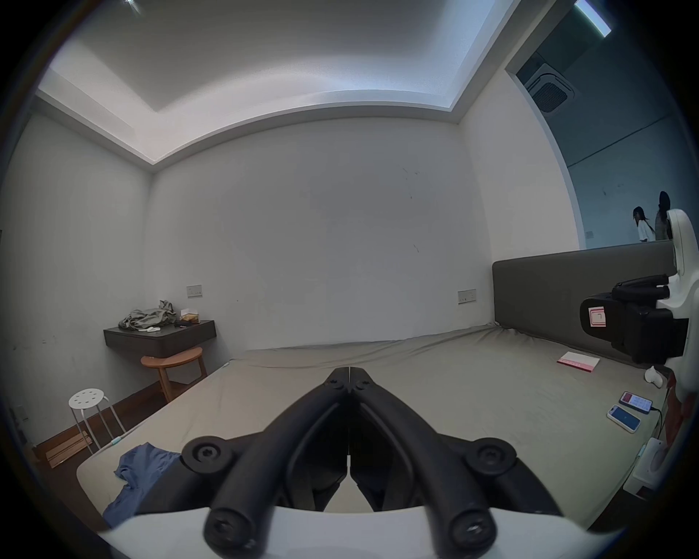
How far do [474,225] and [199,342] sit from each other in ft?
7.497

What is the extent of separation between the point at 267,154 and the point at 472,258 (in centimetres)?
186.3

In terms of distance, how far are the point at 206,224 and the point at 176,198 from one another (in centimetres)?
56.8

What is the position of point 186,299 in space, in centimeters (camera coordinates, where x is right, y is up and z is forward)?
(-141.6, -16.7, 142.2)

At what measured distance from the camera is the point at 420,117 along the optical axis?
142.2cm

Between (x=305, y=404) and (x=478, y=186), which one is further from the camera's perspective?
(x=478, y=186)

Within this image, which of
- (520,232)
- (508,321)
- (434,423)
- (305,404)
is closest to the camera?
(305,404)

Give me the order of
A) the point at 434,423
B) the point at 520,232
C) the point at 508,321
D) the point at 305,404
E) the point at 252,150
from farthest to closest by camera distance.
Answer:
the point at 252,150
the point at 508,321
the point at 520,232
the point at 434,423
the point at 305,404

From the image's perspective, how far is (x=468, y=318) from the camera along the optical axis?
56.48 inches

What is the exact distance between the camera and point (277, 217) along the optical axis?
4.692 ft

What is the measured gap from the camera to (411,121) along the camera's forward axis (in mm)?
1439

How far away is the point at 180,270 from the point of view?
1.422m

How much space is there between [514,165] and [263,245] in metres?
1.902

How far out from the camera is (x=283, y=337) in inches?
56.18

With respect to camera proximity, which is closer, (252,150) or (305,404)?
(305,404)

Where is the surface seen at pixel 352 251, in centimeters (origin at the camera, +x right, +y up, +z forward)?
(1.5, 20.0, 143.2)

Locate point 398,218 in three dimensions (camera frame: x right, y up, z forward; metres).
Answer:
(0.348, 0.446, 1.434)

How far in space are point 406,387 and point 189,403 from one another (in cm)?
94.5

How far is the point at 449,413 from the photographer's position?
1.760 ft

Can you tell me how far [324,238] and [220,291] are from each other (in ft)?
3.038

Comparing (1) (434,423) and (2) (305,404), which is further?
(1) (434,423)

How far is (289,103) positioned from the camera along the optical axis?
132.3 cm

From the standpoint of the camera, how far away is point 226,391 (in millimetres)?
773
